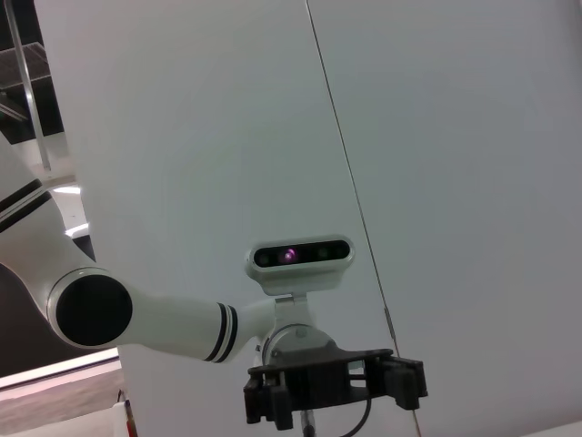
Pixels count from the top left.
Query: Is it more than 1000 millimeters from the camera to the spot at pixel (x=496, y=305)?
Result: No.
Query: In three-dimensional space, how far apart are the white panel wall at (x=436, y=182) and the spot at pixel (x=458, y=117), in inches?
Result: About 3.8 inches.
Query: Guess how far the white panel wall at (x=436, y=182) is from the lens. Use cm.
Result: About 77.5 centimeters.
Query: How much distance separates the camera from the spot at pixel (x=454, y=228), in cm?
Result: About 77.2 centimeters.
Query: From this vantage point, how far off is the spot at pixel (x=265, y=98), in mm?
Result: About 777 millimeters.
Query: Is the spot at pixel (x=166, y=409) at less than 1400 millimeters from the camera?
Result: Yes.
